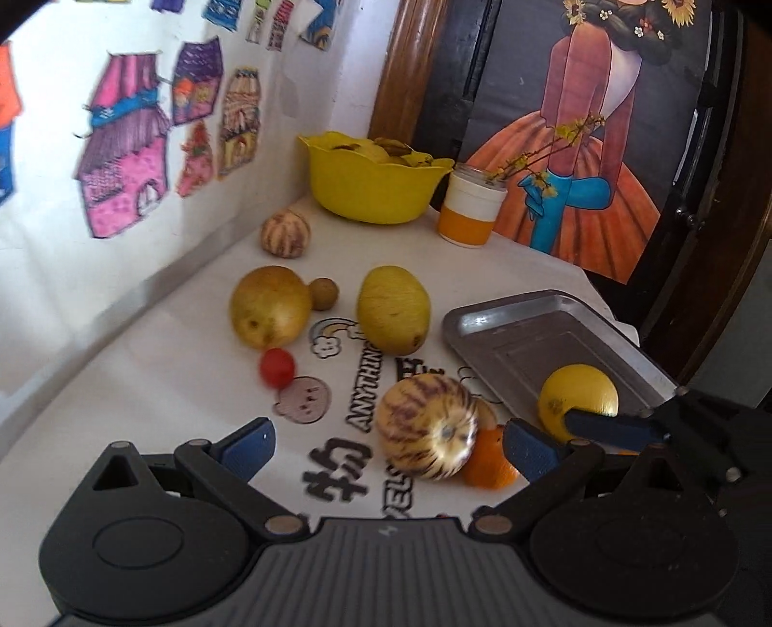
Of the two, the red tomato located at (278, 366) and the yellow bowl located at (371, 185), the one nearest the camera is the red tomato.
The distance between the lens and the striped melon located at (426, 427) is 0.15 m.
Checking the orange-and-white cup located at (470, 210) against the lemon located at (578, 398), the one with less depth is the lemon.
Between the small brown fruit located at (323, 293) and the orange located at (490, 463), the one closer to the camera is the orange.
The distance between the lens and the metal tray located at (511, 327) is 0.32 m.
